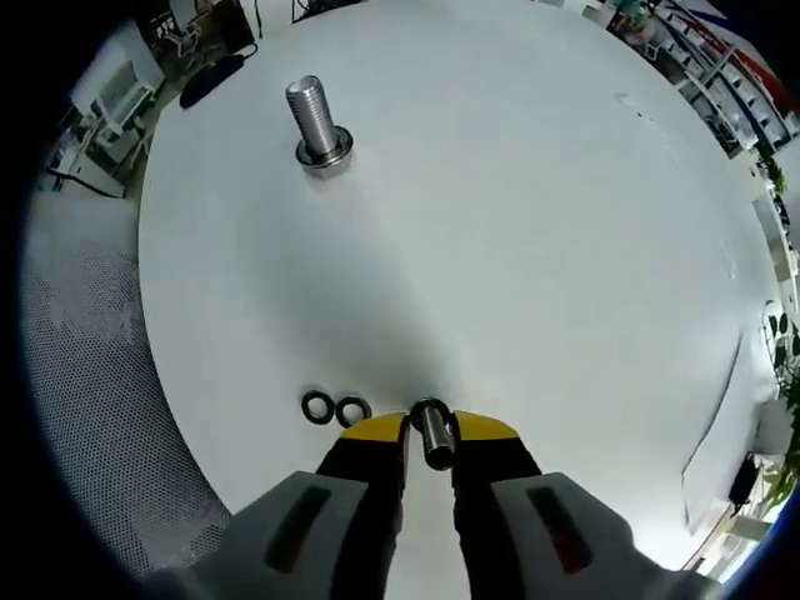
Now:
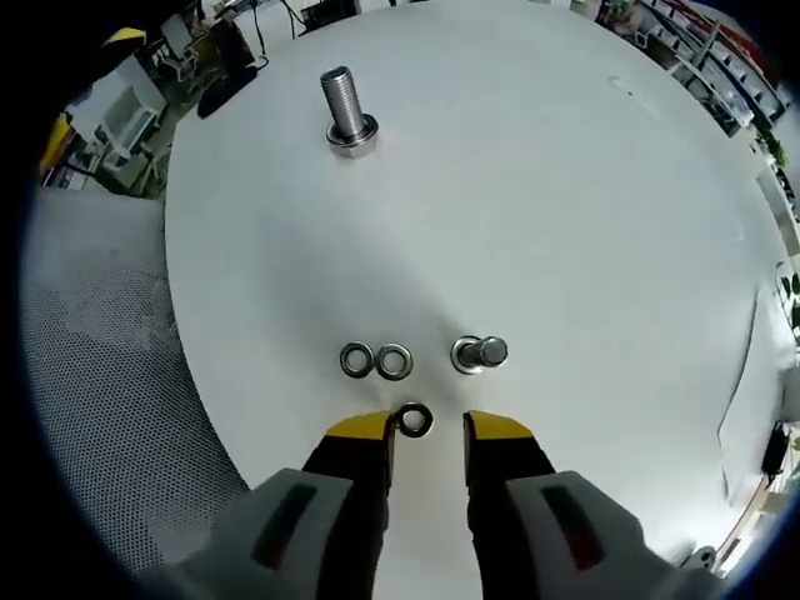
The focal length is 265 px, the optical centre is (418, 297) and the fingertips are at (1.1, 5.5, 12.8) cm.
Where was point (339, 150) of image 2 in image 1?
[310, 170]
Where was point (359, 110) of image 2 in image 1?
[331, 126]
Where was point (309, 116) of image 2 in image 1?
[284, 122]
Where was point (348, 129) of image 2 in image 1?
[319, 147]
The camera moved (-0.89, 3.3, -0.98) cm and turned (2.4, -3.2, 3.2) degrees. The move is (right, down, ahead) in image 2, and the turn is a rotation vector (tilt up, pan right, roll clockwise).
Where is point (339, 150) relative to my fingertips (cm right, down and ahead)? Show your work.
In image 1: (310, 170)
Lens distortion: too large to triangulate
Depth ~ 16.4 cm
Right of the camera ~ -5.7 cm
Down from the camera ~ -10.6 cm
From the fingertips = (right, down, depth) - fingertips = (-5.7, -10.6, 16.4) - (1.1, 5.5, 12.8) = (-6.8, -16.1, 3.6) cm
Would closing now pinch that exact spot? no
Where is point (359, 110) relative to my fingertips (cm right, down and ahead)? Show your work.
In image 1: (331, 126)
Lens distortion: too large to triangulate
Depth ~ 14.1 cm
Right of the camera ~ -4.0 cm
Down from the camera ~ -12.5 cm
From the fingertips = (right, down, depth) - fingertips = (-4.0, -12.5, 14.1) - (1.1, 5.5, 12.8) = (-5.1, -18.0, 1.3) cm
Would closing now pinch that exact spot? no
